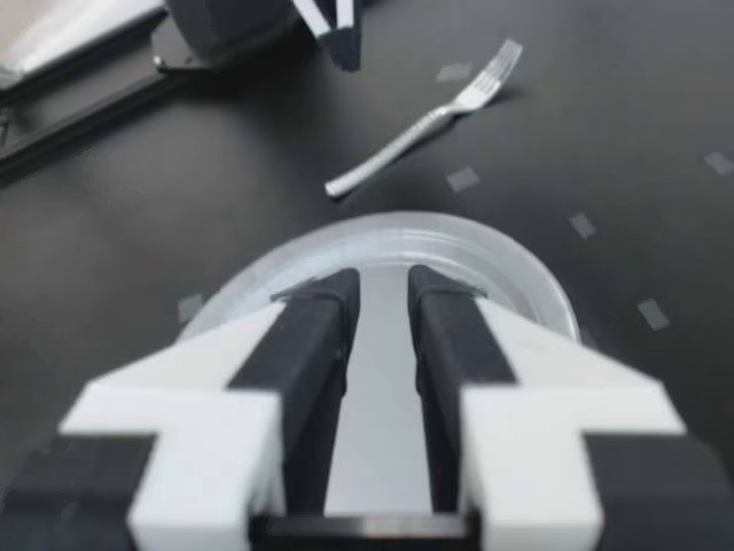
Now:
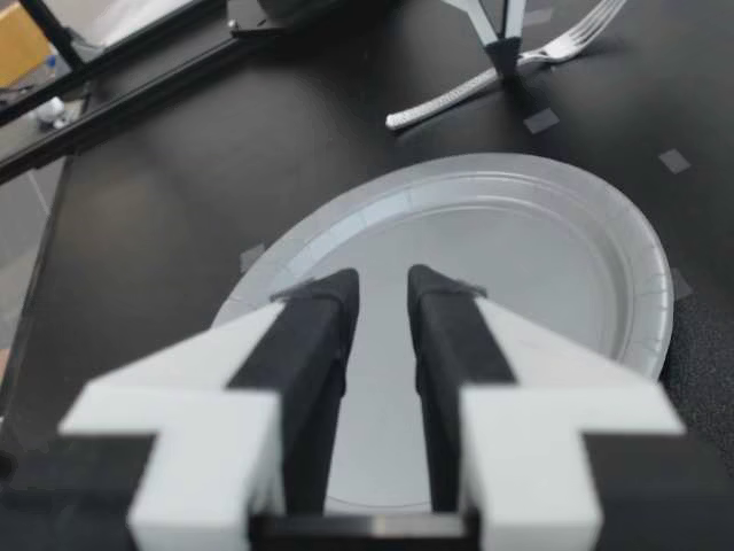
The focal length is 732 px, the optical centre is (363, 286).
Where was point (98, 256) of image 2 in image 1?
[30, 301]
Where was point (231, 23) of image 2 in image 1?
[157, 59]
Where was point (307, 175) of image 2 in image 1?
[242, 223]
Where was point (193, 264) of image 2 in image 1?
[131, 313]
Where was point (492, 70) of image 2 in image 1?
[416, 128]
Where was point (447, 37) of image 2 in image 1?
[373, 86]
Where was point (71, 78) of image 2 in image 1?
out of view
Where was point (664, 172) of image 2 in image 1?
[576, 238]
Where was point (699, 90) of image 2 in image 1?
[602, 157]
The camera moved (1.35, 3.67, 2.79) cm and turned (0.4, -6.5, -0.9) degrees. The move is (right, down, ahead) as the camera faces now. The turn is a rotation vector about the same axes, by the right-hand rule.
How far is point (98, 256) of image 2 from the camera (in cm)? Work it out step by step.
In image 1: (30, 301)
Lens distortion: small
Corrected for the turn = (30, 301) rotated by (-0.4, 6.5, 0.9) degrees = (125, 301)
Shift in y = 301 - 256 = 45 px
Pixels from centre = 301 - 286 = 15 px
Depth = (focal length · move down - pixels from centre · move ahead) / shift = (732 · 3.67 - 15 · 2.79) / 45 = (2686.44 - 41.85) / 45 = 2644.59 / 45 = 58.8 cm
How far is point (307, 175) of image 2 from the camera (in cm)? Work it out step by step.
In image 1: (242, 223)
Lens distortion: small
Corrected for the turn = (242, 223) rotated by (-0.4, 6.5, 0.9) degrees = (327, 228)
Shift in y = 228 - 175 = 53 px
Pixels from centre = 228 - 286 = -58 px
Depth = (focal length · move down - pixels from centre · move ahead) / shift = (732 · 3.67 - (-58) · 2.79) / 53 = (2686.44 - (-161.82)) / 53 = 2848.26 / 53 = 53.7 cm
